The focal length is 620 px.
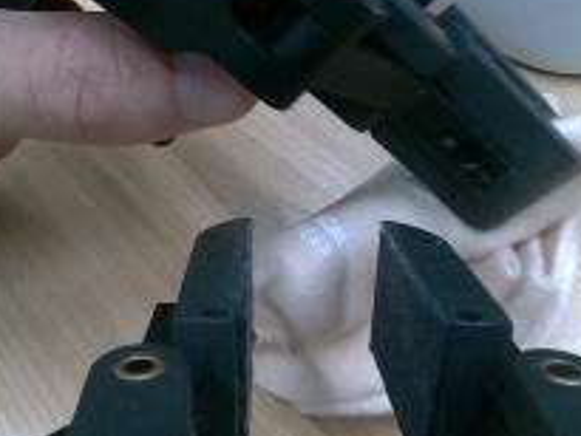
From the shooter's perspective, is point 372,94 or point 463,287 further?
point 372,94

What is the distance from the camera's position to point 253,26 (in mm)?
83

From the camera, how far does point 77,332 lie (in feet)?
0.50

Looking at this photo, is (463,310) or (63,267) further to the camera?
(63,267)

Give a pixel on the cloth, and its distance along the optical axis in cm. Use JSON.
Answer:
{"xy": [333, 295], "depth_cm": 10.2}

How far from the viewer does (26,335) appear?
0.496 ft

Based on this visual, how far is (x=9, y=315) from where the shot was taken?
15.5 centimetres

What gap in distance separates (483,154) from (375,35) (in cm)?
3.2

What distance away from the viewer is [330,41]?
0.08 m

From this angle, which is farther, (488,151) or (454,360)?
(488,151)

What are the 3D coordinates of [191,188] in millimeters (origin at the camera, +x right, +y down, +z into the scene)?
(-29, -8, 177)

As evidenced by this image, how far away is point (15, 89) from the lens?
91mm

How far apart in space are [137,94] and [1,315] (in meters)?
0.09

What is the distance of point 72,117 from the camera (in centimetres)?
9.3

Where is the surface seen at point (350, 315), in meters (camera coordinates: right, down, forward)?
(0.010, 0.017, 0.105)

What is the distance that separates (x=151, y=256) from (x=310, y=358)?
0.07 metres

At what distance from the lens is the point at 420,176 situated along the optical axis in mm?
119

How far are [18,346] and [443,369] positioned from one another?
0.12m
